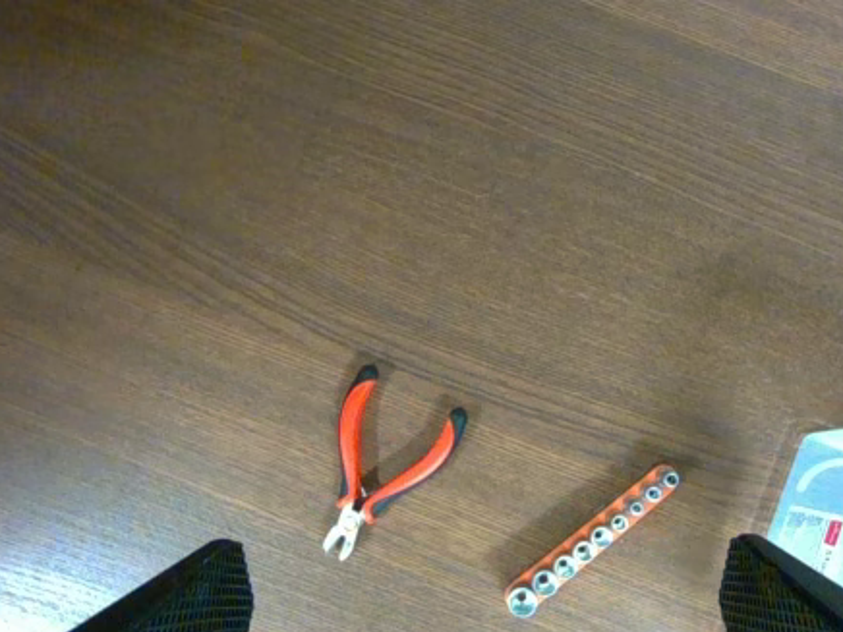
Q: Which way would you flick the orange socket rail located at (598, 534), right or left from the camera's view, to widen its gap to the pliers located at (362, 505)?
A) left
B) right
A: B)
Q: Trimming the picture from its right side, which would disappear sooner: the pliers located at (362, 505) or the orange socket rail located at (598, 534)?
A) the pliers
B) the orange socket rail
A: B)
